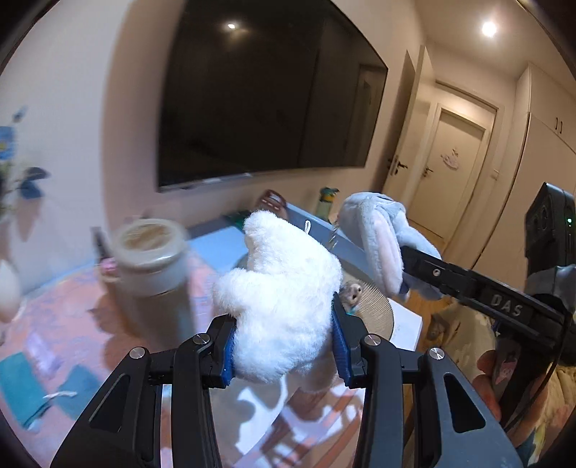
Query: Estimate how far from the lens the spot at pixel (374,310) is.
Result: It's about 372 mm away.
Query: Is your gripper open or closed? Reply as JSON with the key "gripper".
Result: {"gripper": "closed"}
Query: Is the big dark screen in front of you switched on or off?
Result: The screen appears to be switched off.
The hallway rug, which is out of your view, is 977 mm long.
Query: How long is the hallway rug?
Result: 977 mm
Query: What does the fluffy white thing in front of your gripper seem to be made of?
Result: Soft, fluffy fabric or fibre
Query: Say the depth of the surface at (437,307).
Result: It's roughly 1693 mm from the lens.
